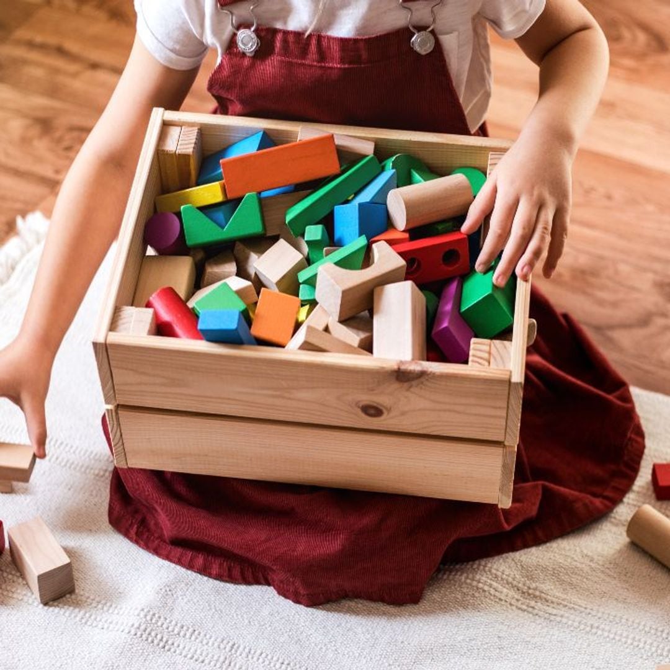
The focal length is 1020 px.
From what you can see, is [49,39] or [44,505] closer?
[44,505]

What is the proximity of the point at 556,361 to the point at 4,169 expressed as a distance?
0.87m

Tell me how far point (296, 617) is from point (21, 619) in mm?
267

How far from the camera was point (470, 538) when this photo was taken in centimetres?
105

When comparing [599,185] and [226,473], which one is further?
[599,185]

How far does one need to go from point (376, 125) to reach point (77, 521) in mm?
517

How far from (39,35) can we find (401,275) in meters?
1.18

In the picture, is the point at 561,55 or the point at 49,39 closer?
the point at 561,55

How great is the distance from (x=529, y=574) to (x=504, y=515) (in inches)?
2.6

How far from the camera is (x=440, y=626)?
100cm

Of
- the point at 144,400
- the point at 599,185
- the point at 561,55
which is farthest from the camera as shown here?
the point at 599,185

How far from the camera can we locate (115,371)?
82cm

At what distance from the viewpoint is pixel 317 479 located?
3.06 ft

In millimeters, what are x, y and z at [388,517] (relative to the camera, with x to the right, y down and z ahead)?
(51, 173, 972)

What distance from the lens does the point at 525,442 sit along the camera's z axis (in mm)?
1141

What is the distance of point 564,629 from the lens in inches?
39.6

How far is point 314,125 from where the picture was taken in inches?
37.5

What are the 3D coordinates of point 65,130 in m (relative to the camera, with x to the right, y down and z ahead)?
(-0.42, -0.32, 1.60)

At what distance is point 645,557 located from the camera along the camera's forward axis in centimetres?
107

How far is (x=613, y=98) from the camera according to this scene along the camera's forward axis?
168 centimetres

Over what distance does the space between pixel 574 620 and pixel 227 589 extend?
0.35 meters

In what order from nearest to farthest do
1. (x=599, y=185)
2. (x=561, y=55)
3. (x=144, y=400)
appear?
1. (x=144, y=400)
2. (x=561, y=55)
3. (x=599, y=185)

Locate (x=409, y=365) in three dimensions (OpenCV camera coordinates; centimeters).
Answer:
(6, 2, 78)
